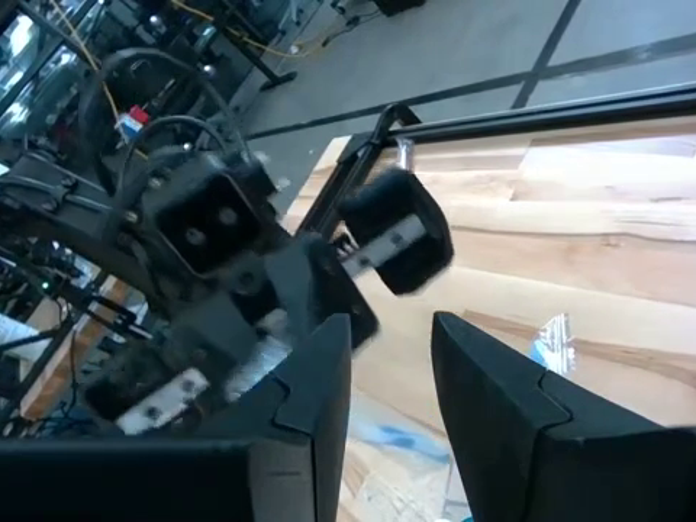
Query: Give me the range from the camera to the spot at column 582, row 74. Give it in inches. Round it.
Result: 71 in
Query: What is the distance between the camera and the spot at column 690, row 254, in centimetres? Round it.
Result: 35 cm
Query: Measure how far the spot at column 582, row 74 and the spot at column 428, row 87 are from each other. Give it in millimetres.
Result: 957 mm
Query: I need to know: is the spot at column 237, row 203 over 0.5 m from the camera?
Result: no
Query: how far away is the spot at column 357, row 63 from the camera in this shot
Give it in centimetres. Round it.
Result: 356 cm
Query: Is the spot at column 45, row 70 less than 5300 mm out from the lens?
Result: yes
